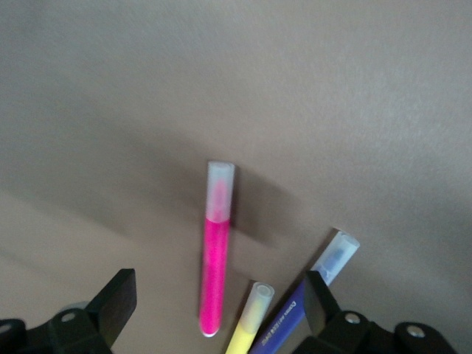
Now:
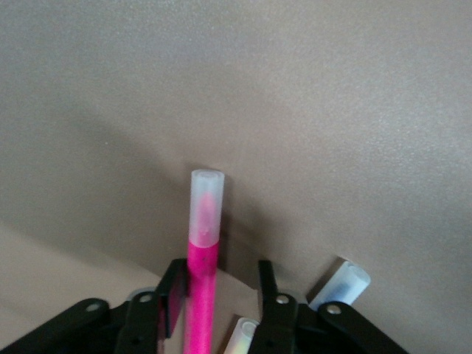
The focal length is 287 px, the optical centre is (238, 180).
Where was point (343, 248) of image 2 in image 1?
[337, 220]
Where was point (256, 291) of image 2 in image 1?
[267, 259]
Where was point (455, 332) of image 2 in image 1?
[432, 288]
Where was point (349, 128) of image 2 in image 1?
[337, 123]
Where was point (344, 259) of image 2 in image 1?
[337, 230]
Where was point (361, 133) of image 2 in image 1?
[346, 127]
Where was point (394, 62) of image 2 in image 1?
[370, 70]
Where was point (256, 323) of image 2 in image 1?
[268, 286]
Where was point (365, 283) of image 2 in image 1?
[355, 247]
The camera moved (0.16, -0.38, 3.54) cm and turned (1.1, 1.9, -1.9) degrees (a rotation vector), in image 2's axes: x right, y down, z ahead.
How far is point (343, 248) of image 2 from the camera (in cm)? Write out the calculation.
In image 1: (337, 220)
Lens distortion: small
Without the rotation = (337, 220) rotated by (-1.1, -1.9, 1.9) degrees = (325, 228)
Disparity in y = 228 - 248 = -20 px
Pixels from centre = 228 - 180 = 48 px
Depth = (focal length × move down - pixels from centre × move ahead) / disparity = (287 × (-0.38) - 48 × 3.54) / (-20) = (-109.06 - 169.92) / (-20) = -278.98 / (-20) = 13.9 cm
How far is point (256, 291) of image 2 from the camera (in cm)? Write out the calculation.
In image 1: (267, 259)
Lens distortion: small
Without the rotation = (267, 259) rotated by (-1.1, -1.9, 1.9) degrees = (255, 266)
Disparity in y = 266 - 291 = -25 px
Pixels from centre = 266 - 180 = 86 px
Depth = (focal length × move down - pixels from centre × move ahead) / disparity = (287 × (-0.38) - 86 × 3.54) / (-25) = (-109.06 - 304.44) / (-25) = -413.5 / (-25) = 16.5 cm
